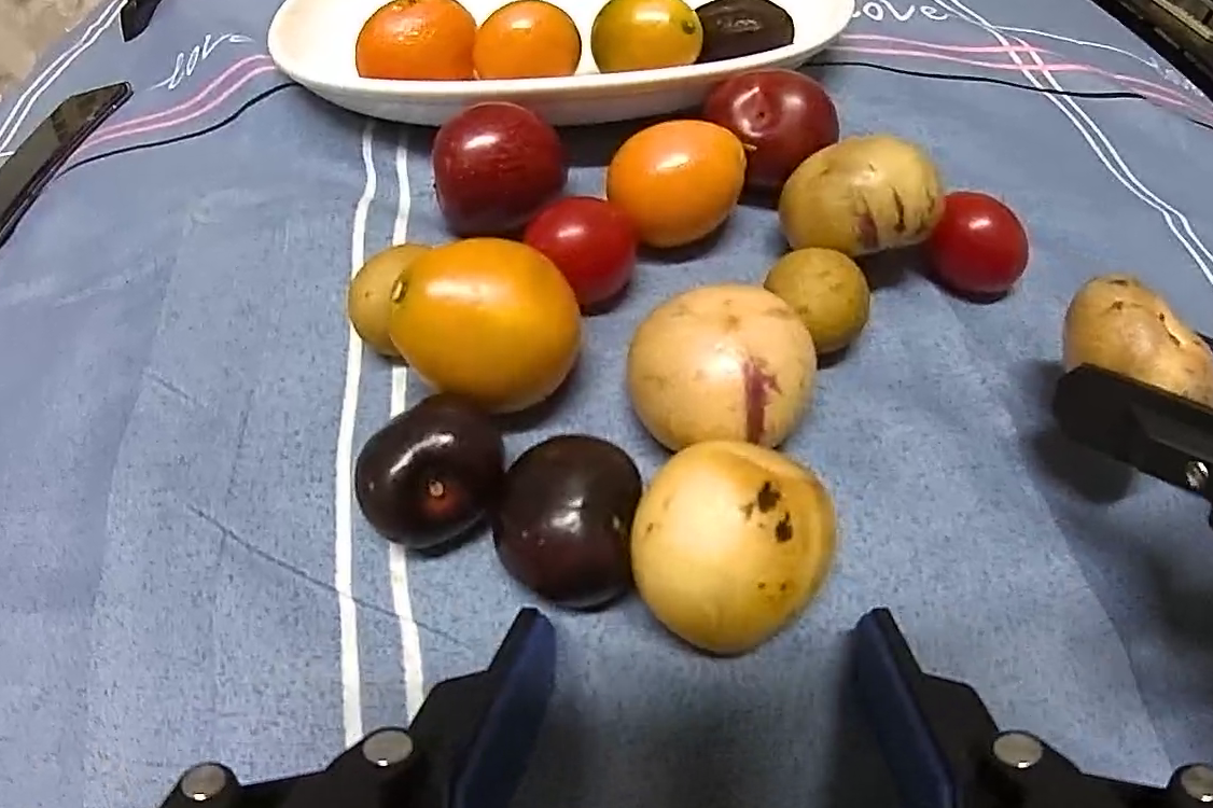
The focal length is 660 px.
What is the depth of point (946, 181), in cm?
21.1
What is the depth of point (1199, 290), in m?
0.20
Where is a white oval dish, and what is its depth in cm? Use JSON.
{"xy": [812, 0], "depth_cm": 24.5}
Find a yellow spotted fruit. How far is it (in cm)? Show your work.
Pixel: (732, 544)
Endpoints: (669, 630), (789, 458)
Span in the image = sqrt((789 - 669)^2 + (630 - 458)^2) = 210 px
True span ≈ 3.5 cm
Depth = focal length * true span / span in the image = 660 * 3.5 / 210 = 11.0 cm
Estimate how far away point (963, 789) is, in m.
0.07
